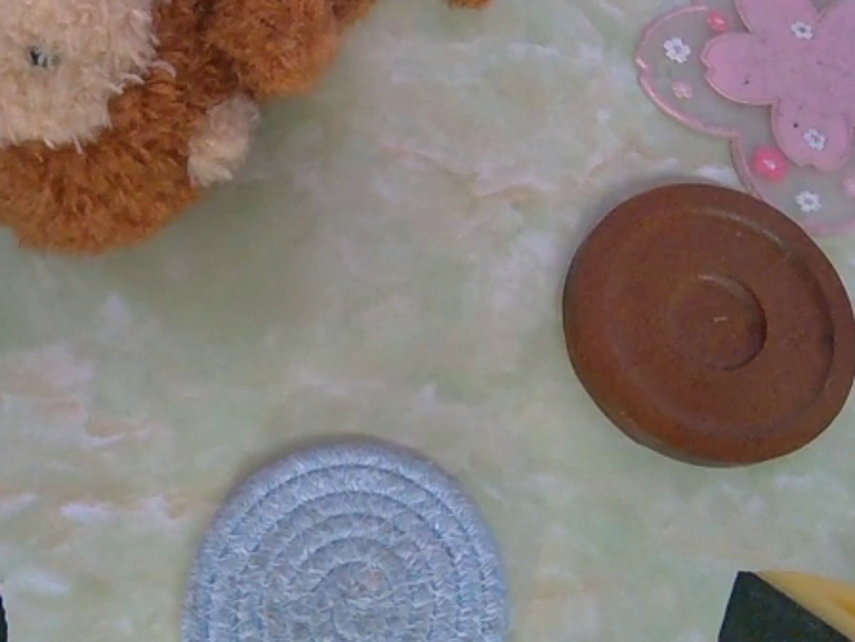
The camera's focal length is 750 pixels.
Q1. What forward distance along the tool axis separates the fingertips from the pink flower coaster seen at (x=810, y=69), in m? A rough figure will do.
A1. Roughly 0.28 m

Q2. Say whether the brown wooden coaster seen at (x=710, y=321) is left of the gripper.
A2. No

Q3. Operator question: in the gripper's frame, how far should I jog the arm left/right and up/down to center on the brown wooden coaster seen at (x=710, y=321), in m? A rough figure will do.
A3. 0.13 m to the right, 0.06 m down

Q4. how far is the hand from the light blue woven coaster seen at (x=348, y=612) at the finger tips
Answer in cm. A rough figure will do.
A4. Roughly 16 cm

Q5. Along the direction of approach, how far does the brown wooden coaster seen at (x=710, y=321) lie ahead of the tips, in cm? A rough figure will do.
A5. Roughly 18 cm

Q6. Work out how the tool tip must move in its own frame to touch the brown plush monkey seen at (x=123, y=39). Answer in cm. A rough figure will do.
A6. 7 cm to the left, 4 cm up, 15 cm forward

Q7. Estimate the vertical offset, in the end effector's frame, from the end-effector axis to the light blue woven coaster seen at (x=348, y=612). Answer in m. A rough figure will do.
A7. 0.12 m down

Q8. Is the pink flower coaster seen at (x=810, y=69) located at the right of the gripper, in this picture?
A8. Yes

